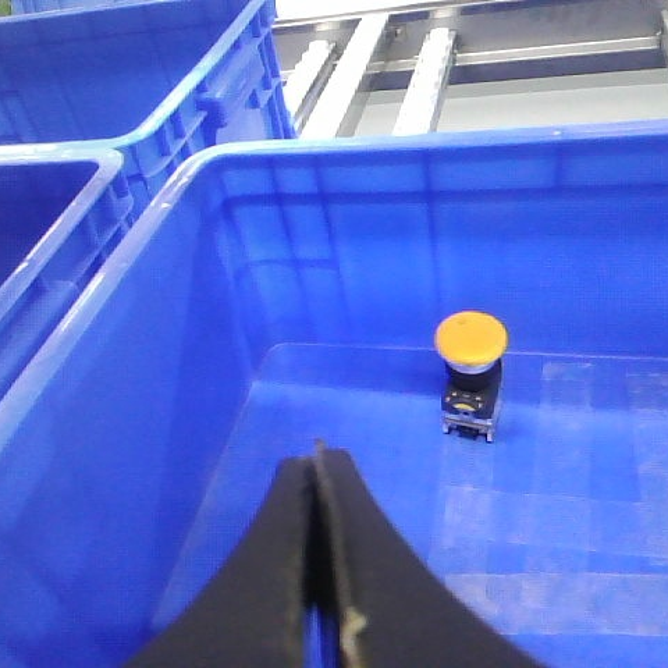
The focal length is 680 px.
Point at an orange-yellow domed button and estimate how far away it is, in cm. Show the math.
Position in the image: (471, 337)
Opposite edges: (436, 338), (507, 338)
Apparent size = 507 - 436 = 71 px
Actual size: about 3.6 cm
Distance = focal length * actual size / apparent size = 680 * 3.6 / 71 = 34.5 cm
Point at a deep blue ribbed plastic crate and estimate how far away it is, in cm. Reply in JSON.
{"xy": [260, 316], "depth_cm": 46.4}
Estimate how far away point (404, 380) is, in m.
0.441
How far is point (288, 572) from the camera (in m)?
0.079
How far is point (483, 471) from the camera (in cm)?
37.8
